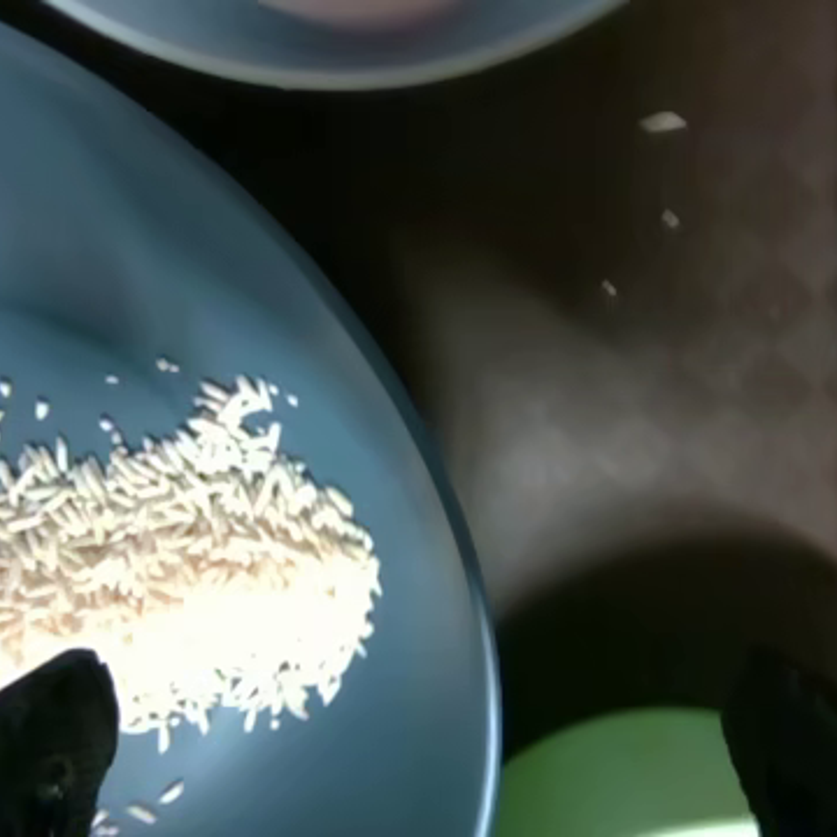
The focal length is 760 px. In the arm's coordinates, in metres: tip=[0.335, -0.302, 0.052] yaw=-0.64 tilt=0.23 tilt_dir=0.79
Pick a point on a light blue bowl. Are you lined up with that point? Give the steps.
Light blue bowl: at (229, 38)
Where the gripper would land: (399, 555)
Offset right in the image ~ -0.027 m
Offset up in the image ~ 0.086 m
Image right, in the arm's axes = (cos(yaw), sin(yaw)) = (cos(-0.64), sin(-0.64)) = (0.802, -0.597)
Image up, in the arm's axes = (-sin(yaw), cos(yaw)) = (0.597, 0.802)
Move = offset right * image right + offset up * image up = -0.027 * (0.802, -0.597) + 0.086 * (0.597, 0.802) = (0.030, 0.085) m
Goal = tip + move = (0.335, -0.302) + (0.030, 0.085) = (0.365, -0.217) m
Distance to move = sqrt(0.030**2 + 0.085**2) = 0.090 m
Lined up (within 0.02 m)? 0.090 >= 0.02, so no
